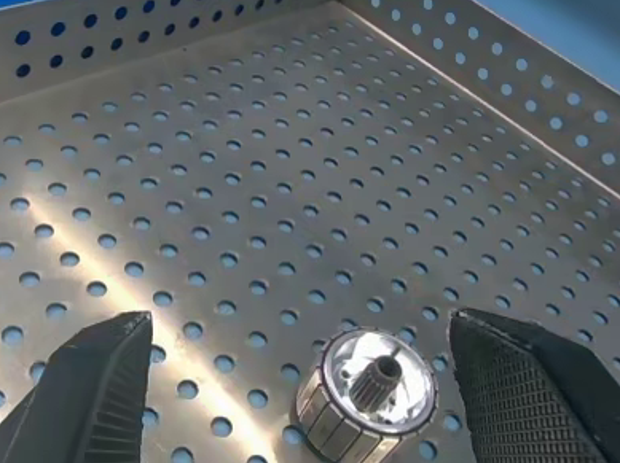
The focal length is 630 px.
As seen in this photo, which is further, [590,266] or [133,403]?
[590,266]

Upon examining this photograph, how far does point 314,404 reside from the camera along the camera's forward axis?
18.9 cm

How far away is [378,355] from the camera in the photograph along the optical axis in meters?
0.195

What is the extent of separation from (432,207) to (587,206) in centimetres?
9.8

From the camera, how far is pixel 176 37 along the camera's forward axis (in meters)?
0.330

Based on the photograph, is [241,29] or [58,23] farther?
[241,29]

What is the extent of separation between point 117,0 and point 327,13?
16.9 centimetres

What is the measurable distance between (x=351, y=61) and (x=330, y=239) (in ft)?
0.499

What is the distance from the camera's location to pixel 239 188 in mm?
276

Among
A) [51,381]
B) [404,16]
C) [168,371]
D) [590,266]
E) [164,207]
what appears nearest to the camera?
[51,381]

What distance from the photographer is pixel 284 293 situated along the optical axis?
0.799 ft

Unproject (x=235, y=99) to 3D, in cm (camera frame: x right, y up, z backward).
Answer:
(-3.8, 6.7, -32.0)

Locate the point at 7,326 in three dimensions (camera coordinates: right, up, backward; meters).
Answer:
(-0.097, -0.030, -0.191)

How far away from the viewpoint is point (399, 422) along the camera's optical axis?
181mm

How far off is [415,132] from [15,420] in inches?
12.19

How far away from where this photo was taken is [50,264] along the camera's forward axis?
214 millimetres

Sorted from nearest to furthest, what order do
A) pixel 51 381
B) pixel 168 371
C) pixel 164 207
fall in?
pixel 51 381, pixel 168 371, pixel 164 207

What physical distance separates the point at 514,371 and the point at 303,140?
242mm

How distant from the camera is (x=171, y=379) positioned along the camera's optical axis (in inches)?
7.83

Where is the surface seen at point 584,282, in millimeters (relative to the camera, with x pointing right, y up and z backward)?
(126, -24, -310)

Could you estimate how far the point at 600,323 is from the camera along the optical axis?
29.5 centimetres

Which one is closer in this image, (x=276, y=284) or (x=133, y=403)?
(x=133, y=403)
